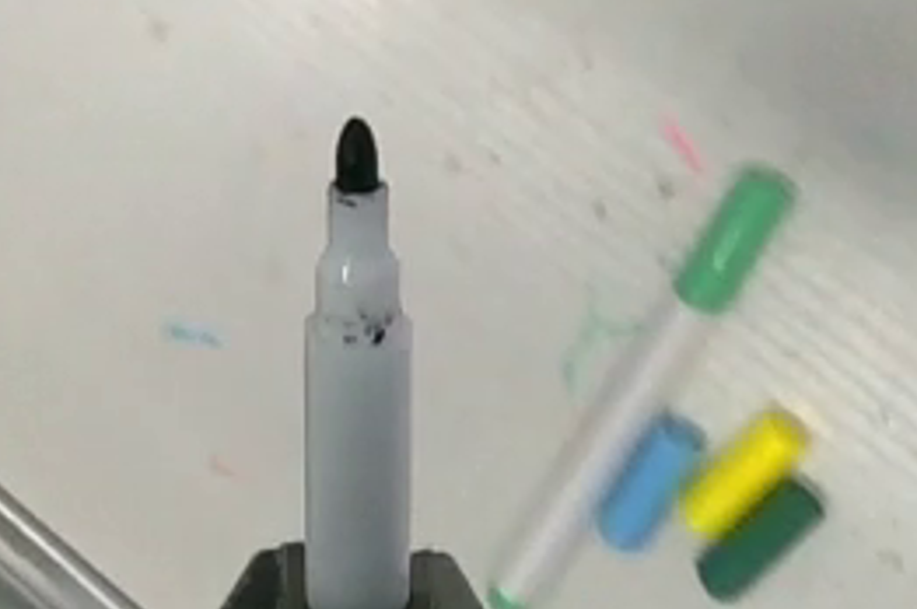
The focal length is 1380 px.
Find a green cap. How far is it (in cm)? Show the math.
Pixel: (757, 197)
Edges: (694, 305), (775, 173)
Size in pixels = sqrt((775 - 694)^2 + (305 - 173)^2) = 155 px
Actual size ≈ 3.3 cm
Distance from the camera = focal length * actual size / size in pixels = 1380 * 3.3 / 155 = 29.4 cm
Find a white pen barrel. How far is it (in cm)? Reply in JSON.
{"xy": [635, 397], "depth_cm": 31.4}
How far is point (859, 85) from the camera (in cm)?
28.1
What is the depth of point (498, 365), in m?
0.330
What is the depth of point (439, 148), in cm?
32.4
